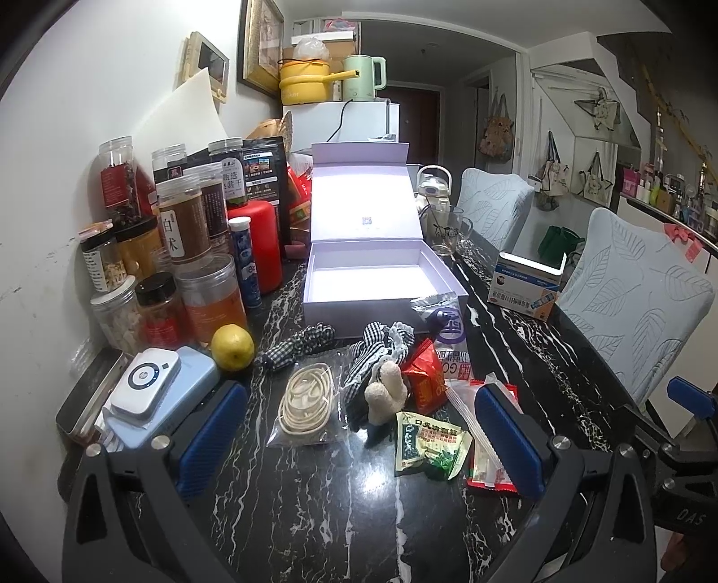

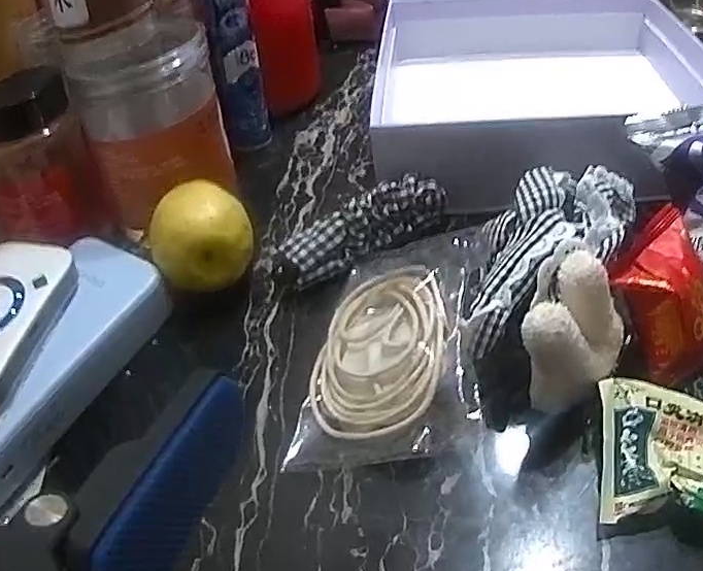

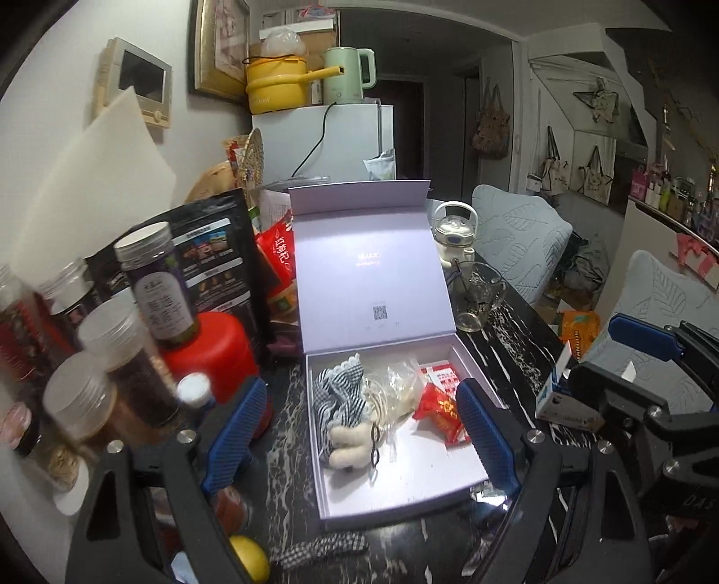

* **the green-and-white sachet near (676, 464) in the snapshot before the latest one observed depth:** 7.7 inches.
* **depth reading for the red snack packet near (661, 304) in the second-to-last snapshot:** 9.0 inches.
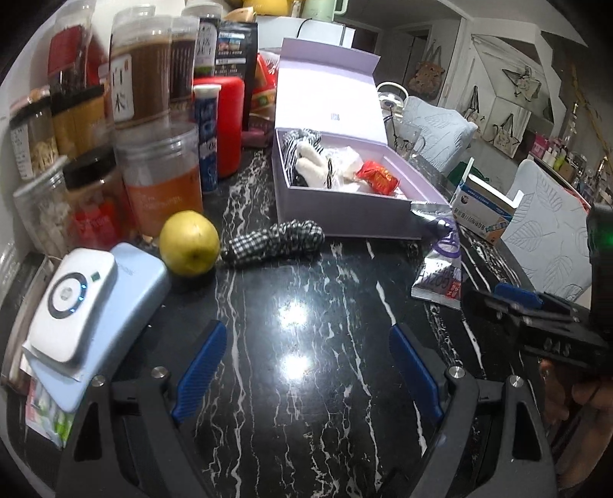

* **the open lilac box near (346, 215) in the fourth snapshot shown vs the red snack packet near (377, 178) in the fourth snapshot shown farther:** The red snack packet.
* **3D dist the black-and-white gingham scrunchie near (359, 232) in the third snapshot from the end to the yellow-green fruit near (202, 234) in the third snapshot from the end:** 3.1 inches.
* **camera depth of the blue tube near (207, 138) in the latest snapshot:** 9.4 inches.
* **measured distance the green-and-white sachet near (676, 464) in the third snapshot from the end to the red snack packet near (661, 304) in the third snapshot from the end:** 2.6 inches.
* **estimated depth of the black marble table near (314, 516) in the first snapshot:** 6.7 inches.
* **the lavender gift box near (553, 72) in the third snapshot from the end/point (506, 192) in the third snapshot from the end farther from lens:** The lavender gift box near (553, 72) in the third snapshot from the end.
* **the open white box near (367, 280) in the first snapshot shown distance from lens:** 19.6 inches.
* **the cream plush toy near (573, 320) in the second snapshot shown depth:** 8.7 inches.
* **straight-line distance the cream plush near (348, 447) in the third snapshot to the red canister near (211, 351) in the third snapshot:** 6.6 inches.
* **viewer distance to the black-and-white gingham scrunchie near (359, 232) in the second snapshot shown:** 12.6 inches.
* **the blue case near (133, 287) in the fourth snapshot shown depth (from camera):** 5.7 inches.
